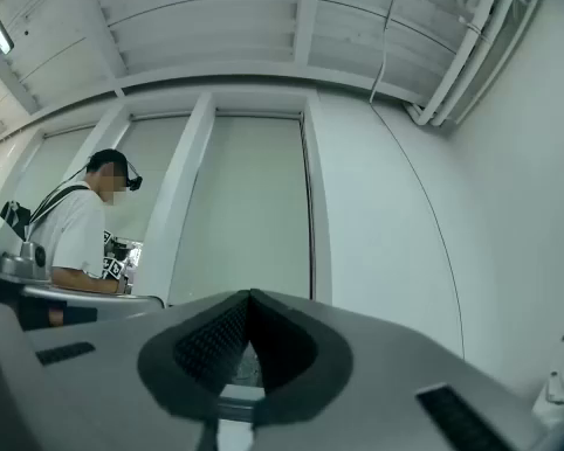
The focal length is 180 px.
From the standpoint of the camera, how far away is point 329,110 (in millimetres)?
1144

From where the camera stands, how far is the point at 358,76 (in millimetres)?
1070

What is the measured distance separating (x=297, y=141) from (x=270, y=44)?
32.77 inches

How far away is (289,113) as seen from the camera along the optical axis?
1.29 meters

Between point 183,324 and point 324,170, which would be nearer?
point 183,324

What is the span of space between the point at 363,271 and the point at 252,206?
64.9 centimetres

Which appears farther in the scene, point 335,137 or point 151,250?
point 335,137

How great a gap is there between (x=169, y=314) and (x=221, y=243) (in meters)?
0.86

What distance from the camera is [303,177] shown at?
1.11 m

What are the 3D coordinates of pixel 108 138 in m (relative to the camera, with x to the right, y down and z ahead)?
(-1.401, -0.697, 0.912)

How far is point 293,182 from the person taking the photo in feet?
3.55

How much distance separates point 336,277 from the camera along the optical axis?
0.72 meters

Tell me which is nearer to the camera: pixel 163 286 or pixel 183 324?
pixel 183 324

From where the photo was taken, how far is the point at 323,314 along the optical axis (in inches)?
3.30

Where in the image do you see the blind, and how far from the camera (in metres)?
(250, 201), 0.993 metres

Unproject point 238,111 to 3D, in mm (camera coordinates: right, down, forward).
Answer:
(-336, -937, 1240)

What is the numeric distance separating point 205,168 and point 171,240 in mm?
525

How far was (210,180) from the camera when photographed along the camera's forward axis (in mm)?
1004
